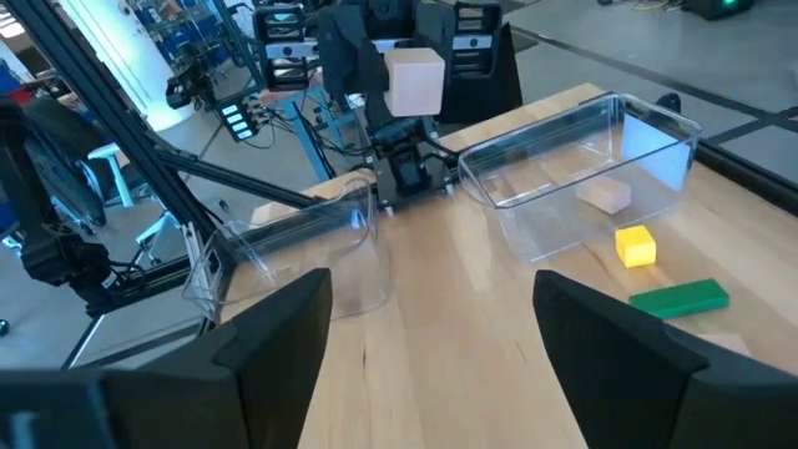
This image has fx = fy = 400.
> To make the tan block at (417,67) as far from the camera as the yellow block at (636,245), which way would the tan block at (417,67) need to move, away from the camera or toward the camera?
away from the camera
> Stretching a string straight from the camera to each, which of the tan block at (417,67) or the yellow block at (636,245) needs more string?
the yellow block
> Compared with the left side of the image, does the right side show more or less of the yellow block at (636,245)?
more
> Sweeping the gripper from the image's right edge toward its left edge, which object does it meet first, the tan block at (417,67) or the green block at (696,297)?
the green block
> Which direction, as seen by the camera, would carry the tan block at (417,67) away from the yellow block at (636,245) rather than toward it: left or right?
left
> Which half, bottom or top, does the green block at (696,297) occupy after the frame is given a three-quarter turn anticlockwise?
bottom
